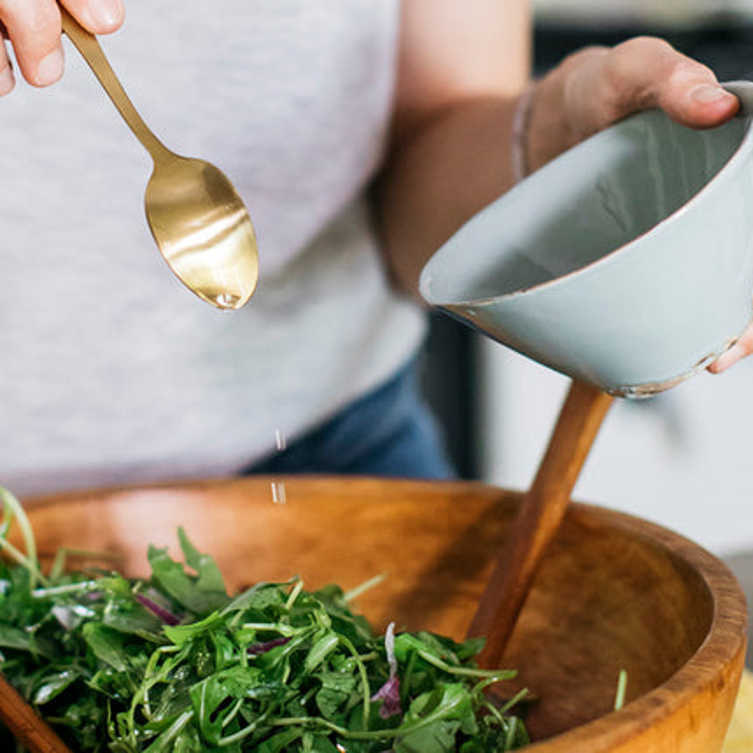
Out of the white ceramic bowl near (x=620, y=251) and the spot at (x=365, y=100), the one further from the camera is the spot at (x=365, y=100).
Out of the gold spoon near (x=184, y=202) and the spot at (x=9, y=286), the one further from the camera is the spot at (x=9, y=286).
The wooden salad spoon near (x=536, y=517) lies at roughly 0.723 m from the camera.
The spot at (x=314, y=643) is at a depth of 0.669 m.
